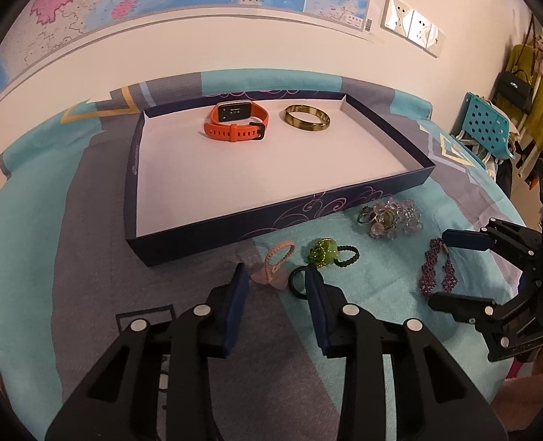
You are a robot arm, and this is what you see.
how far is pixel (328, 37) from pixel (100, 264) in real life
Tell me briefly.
Looks like 17.4 inches.
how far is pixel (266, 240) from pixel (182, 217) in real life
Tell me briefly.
Looks like 2.5 inches.
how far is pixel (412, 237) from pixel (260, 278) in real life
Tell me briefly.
Looks like 5.4 inches.
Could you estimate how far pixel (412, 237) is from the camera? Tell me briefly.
It's roughly 6.4 inches from the lens.
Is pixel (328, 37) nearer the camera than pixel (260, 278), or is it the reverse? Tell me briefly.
Pixel (260, 278) is closer to the camera.
